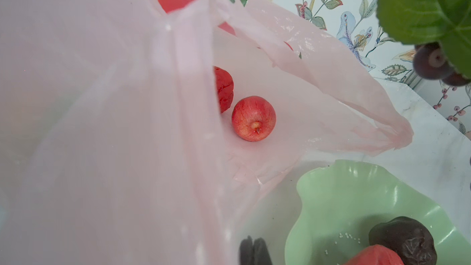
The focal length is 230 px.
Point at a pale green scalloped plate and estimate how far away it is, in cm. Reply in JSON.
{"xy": [353, 195], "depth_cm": 26.6}
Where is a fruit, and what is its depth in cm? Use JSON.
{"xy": [402, 234], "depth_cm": 22.6}
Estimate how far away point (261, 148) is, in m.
0.327
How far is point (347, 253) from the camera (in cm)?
25.3
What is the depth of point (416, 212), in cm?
27.1
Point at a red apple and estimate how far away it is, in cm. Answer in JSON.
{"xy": [253, 113], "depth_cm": 29.6}
